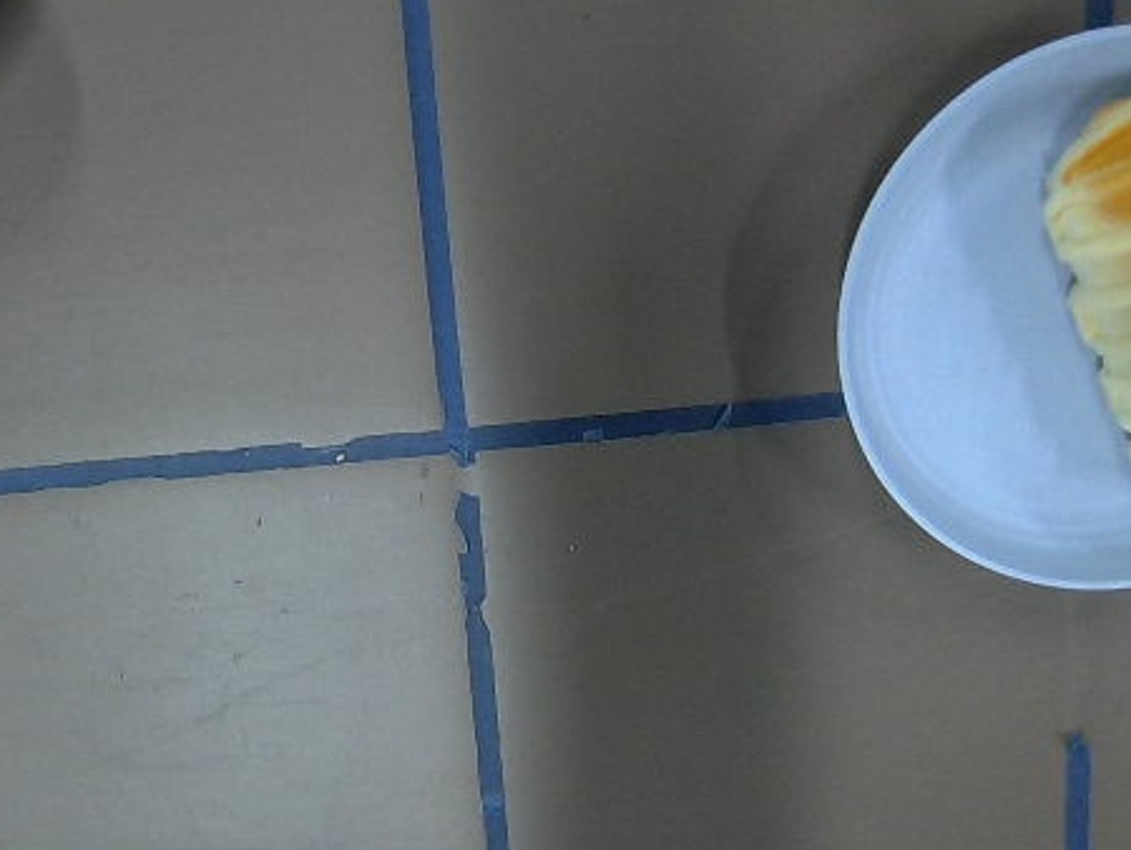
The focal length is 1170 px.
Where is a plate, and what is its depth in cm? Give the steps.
Position in the image: (966, 368)
Endpoints: (1015, 61), (1015, 574)
Size in the image = 574 - 61 = 513 px
True size ~ 18.5 cm
Distance from the camera = focal length * true size / size in the image = 1170 * 18.5 / 513 = 42.2 cm
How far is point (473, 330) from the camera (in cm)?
45.3
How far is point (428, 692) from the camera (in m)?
0.49
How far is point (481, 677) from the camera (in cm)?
48.3
